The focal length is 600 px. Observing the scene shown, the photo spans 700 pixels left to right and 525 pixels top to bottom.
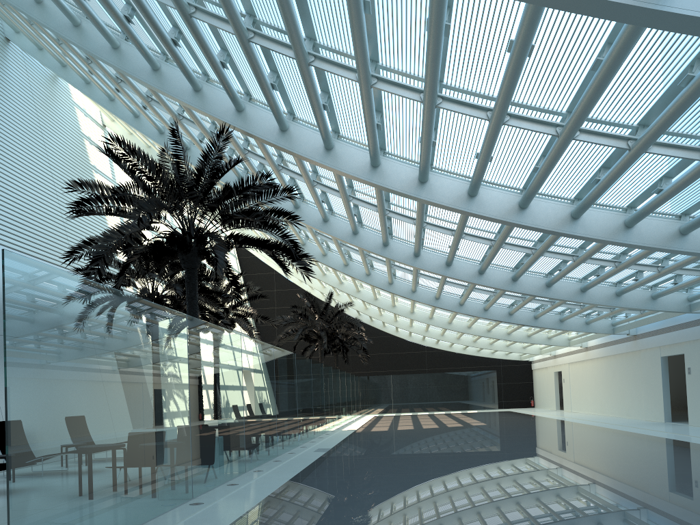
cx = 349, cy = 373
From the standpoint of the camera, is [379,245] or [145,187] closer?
[145,187]

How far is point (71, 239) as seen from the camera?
1934 cm

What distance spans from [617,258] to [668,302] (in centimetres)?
342

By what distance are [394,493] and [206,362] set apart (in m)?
3.55

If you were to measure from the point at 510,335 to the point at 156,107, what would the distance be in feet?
63.0

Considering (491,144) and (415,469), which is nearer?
(491,144)

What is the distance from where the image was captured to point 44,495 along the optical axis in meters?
5.04

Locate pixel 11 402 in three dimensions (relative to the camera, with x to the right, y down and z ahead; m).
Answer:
(-2.66, 0.23, 4.68)

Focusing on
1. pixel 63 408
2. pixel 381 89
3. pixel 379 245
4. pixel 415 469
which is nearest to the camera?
pixel 63 408

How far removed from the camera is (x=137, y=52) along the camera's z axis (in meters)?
11.8

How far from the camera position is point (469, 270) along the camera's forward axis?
1707 centimetres

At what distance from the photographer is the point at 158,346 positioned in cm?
753

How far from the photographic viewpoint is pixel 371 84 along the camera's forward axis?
8.32m

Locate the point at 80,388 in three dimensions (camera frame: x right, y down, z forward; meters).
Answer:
(-2.57, 0.14, 5.68)

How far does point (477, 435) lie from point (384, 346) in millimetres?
23556

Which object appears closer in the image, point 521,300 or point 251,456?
point 251,456

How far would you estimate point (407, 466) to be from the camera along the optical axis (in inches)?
456

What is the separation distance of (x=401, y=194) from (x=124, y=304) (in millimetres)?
6387

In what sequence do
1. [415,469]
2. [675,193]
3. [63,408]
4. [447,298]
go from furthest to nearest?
1. [447,298]
2. [415,469]
3. [675,193]
4. [63,408]

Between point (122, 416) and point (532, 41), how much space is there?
5.90 m

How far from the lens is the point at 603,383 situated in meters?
26.5

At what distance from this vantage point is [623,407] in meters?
24.3

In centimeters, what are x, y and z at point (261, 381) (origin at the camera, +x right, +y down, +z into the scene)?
(-191, 18, 1287)
